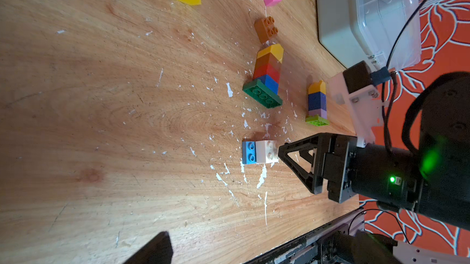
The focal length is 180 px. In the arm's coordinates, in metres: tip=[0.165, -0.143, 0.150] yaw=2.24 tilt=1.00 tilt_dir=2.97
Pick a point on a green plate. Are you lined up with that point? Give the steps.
Green plate: at (262, 94)
Where the gripper would land if it went straight down: (159, 202)
Gap right in the picture ≈ 0.134 m
Gap up in the picture ≈ 0.137 m
Picture right, in the arm's axes = (cos(yaw), sin(yaw)) = (cos(2.24), sin(2.24)) = (-0.620, 0.784)
Picture up, in the arm's axes = (-sin(yaw), cos(yaw)) = (-0.784, -0.620)
Move = gap right × picture right + gap up × picture up = 0.134 × (-0.620, 0.784) + 0.137 × (-0.784, -0.620) = (-0.190, 0.020) m
New position = tip + move = (0.165, -0.143) + (-0.190, 0.020) = (-0.025, -0.123) m
Length of the move = √((-0.190)² + 0.020²) = 0.191 m
Lined up (within 0.02 m)? 0.191 ≥ 0.02, so no
